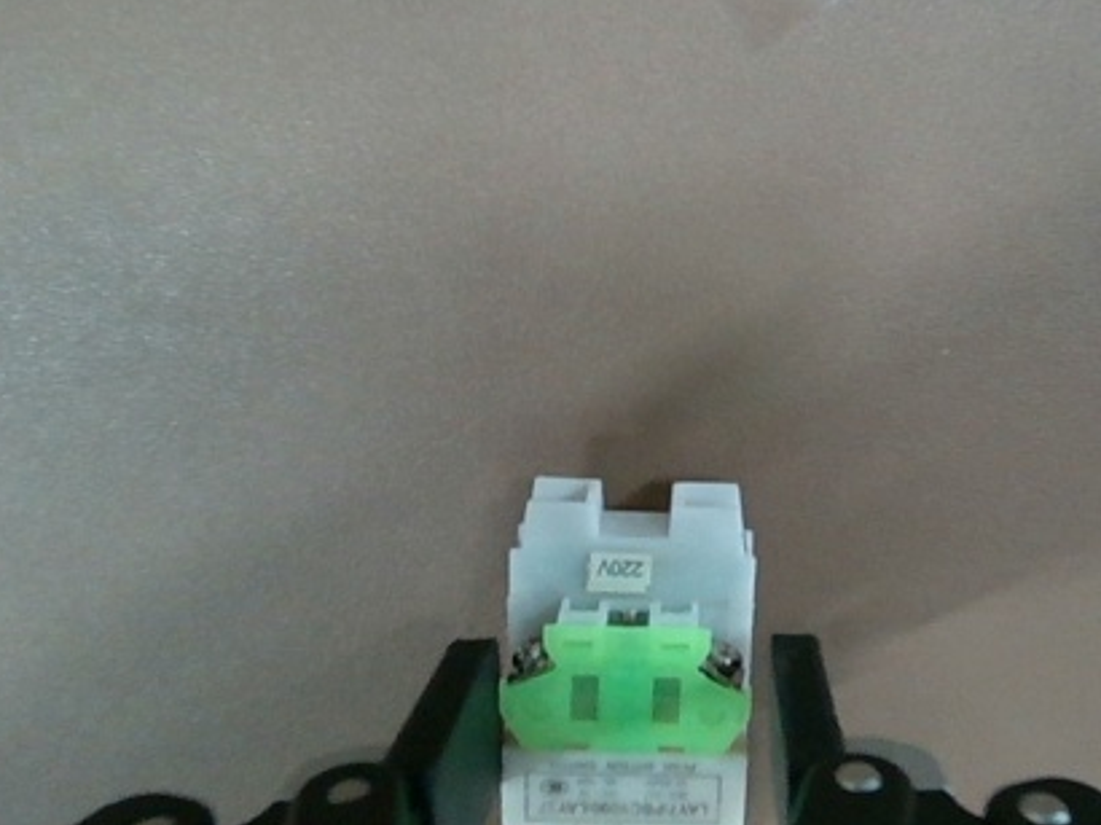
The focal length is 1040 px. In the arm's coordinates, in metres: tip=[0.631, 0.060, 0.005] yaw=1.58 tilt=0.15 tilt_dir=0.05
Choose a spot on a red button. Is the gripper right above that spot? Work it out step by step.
Red button: at (627, 678)
Spot straight below the gripper: (635, 695)
Offset right in the image ≈ 0.000 m
Offset up in the image ≈ 0.012 m
Image right, in the arm's axes = (cos(yaw), sin(yaw)) = (cos(1.58), sin(1.58)) = (-0.009, 1.000)
Image up, in the arm's axes = (-sin(yaw), cos(yaw)) = (-1.000, -0.009)
Move = offset right × image right + offset up × image up = 0.000 × (-0.009, 1.000) + 0.012 × (-1.000, -0.009) = (-0.012, 0.000) m
Goal = tip + move = (0.631, 0.060) + (-0.012, 0.000) = (0.619, 0.060) m
Distance to move = √((-0.012)² + 0.000²) = 0.012 m
Lined up (within 0.02 m)? 0.012 < 0.02, so yes
